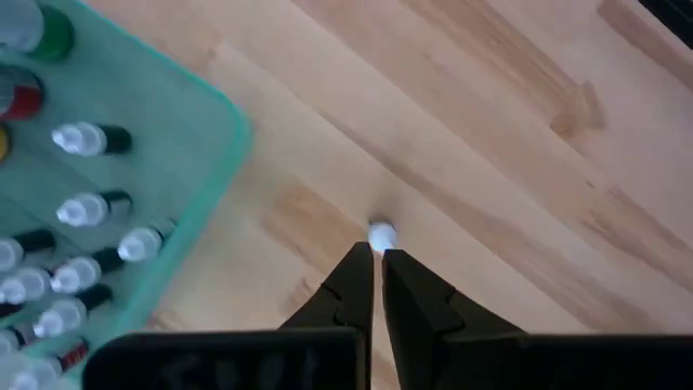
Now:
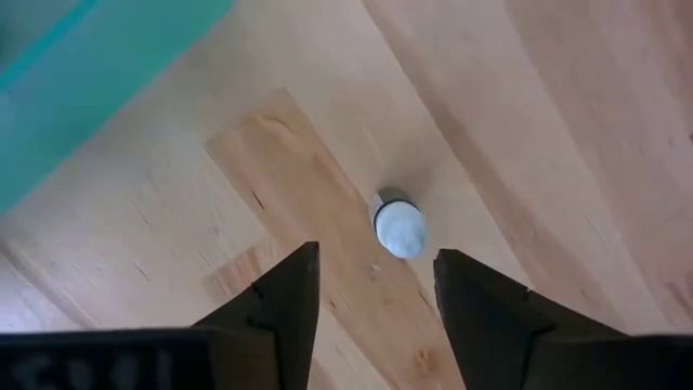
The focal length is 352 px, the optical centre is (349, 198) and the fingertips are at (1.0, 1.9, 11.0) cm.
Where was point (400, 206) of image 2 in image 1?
[378, 225]
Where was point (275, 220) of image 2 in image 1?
[312, 258]
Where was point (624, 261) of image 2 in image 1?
[544, 216]
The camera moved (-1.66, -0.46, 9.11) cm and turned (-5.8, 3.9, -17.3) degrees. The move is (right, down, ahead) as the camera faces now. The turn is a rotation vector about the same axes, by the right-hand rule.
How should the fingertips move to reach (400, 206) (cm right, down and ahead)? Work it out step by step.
Same point in image 1: (378, 225)
Lens distortion: small
With the camera's turn undone = (378, 225) rotated by (5.8, -3.9, 17.3) degrees = (350, 194)
Shift in x = 350 - 400 = -50 px
Pixels from centre = 350 - 349 = 1 px
Depth = (focal length * move right - pixels from centre * move ahead) / shift = (352 * (-1.66) - 1 * 9.11) / (-50) = (-584.32 - 9.11) / (-50) = -593.43 / (-50) = 11.9 cm
Right of the camera = (x - centre x) * depth / focal length = (400 - 349) * 11.9 / 352 = 1.7 cm
Down from the camera = (y - centre y) * depth / focal length = (206 - 198) * 11.9 / 352 = 0.3 cm
From the fingertips = (right, down, depth) - fingertips = (1.7, 0.3, 11.9) - (1.0, 1.9, 11.0) = (0.7, -1.6, 0.9) cm
Between the fingers? maybe
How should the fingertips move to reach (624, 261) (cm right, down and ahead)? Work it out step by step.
Same point in image 1: (544, 216)
Lens distortion: small
With the camera's turn undone = (544, 216) rotated by (5.8, -3.9, 17.3) degrees = (505, 232)
Shift in x = 505 - 624 = -119 px
Pixels from centre = 505 - 349 = 156 px
Depth = (focal length * move right - pixels from centre * move ahead) / shift = (352 * (-1.66) - 156 * 9.11) / (-119) = (-584.32 - 1421.16) / (-119) = -2005.48 / (-119) = 16.9 cm
Right of the camera ~ 13.4 cm
Down from the camera ~ 3.1 cm
From the fingertips = (right, down, depth) - fingertips = (13.4, 3.1, 16.9) - (1.0, 1.9, 11.0) = (12.4, 1.2, 5.9) cm
Between the fingers? no
